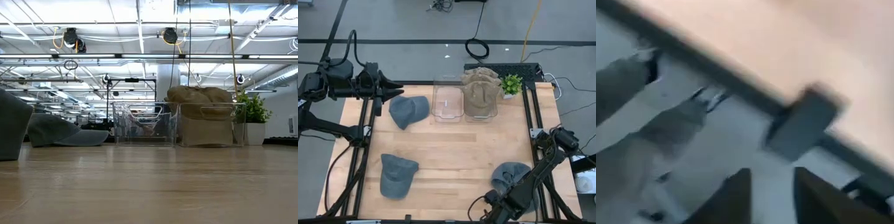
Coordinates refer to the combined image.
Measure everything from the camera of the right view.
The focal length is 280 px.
0.05 meters of clearance, enough for the dark bar near <803, 123>?
A: Yes B: No
A
What's the distance from my viewpoint to the dark bar near <803, 123>?
A: 0.18 meters B: 0.31 meters
A
